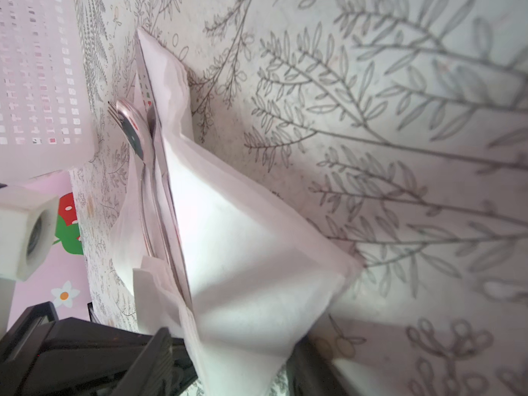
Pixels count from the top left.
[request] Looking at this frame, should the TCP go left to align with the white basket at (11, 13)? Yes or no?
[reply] yes
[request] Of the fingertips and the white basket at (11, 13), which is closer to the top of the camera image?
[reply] the white basket at (11, 13)
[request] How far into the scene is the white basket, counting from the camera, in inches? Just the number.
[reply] 9.8
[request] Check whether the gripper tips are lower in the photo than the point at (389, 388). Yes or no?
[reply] no
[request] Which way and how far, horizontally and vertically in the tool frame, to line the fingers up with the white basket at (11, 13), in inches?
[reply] 8.3 left / 4.9 up
